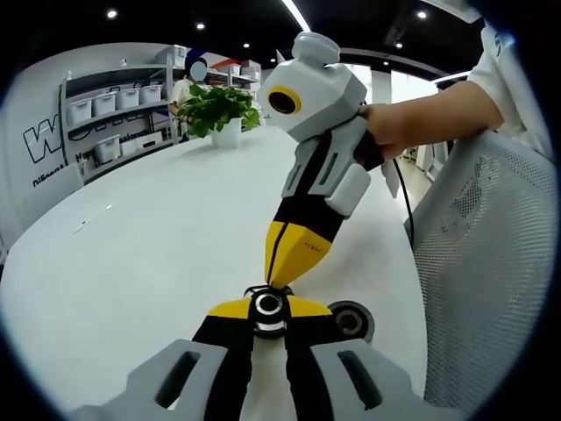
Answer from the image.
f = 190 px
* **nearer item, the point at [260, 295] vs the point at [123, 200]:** The point at [260, 295]
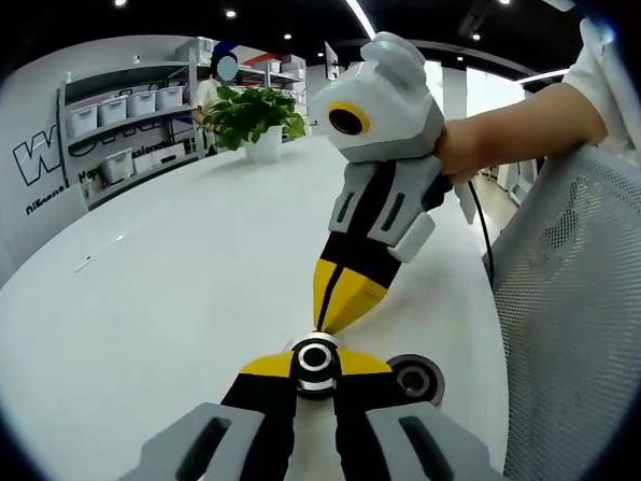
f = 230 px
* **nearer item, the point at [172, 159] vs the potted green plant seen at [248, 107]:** The potted green plant seen at [248, 107]
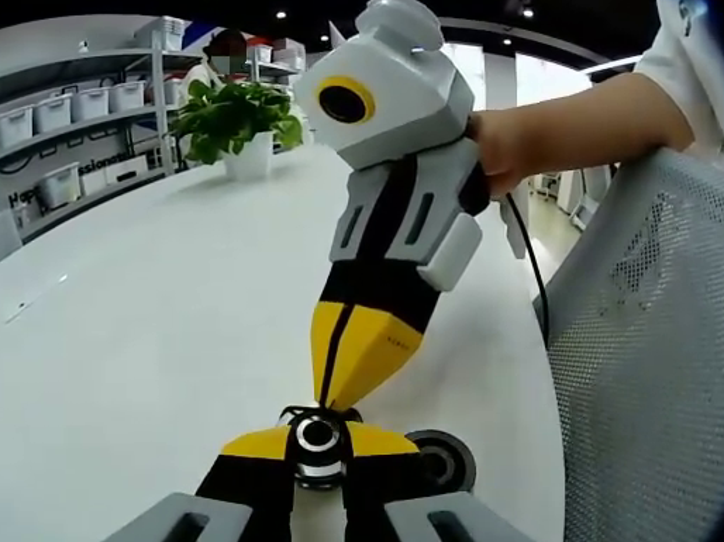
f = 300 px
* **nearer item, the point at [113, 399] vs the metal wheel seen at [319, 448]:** The metal wheel seen at [319, 448]
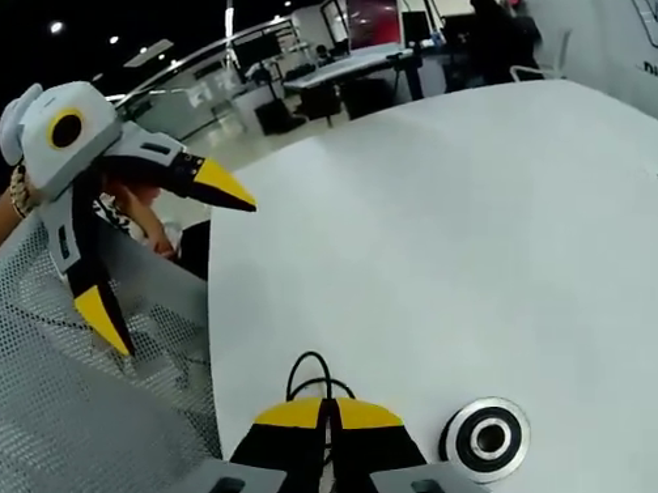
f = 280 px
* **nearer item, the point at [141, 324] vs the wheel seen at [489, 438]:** The wheel seen at [489, 438]
